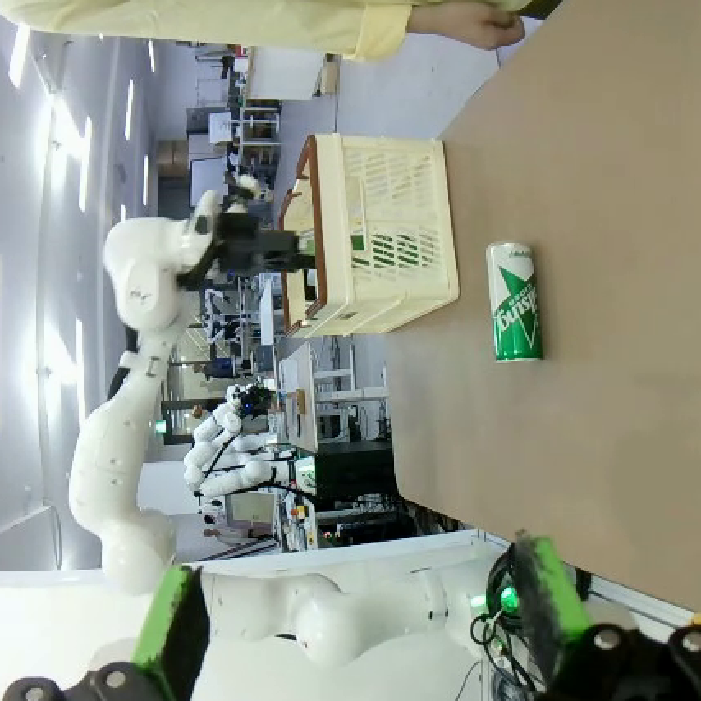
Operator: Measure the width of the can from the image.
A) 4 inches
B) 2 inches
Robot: B
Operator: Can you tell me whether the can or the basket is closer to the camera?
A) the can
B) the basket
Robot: A
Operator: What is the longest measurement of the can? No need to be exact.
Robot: 5 inches
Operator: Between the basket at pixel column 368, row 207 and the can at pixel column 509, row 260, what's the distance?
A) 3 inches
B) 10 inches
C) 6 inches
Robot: B
